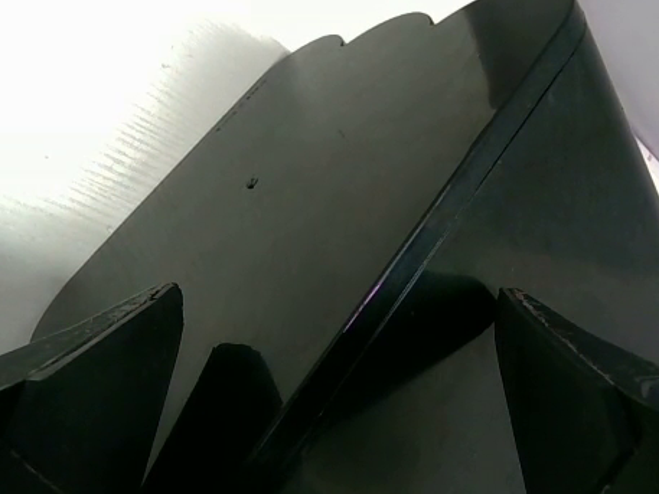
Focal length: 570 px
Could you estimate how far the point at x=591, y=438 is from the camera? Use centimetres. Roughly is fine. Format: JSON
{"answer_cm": 9}

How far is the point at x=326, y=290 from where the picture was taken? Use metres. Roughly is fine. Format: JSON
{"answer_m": 0.13}

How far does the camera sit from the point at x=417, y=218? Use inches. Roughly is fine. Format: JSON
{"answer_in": 5}

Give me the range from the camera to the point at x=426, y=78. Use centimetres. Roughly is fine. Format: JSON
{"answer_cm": 18}

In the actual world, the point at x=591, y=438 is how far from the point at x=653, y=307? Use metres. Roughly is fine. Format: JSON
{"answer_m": 0.13}

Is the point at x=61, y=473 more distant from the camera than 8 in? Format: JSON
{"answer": false}

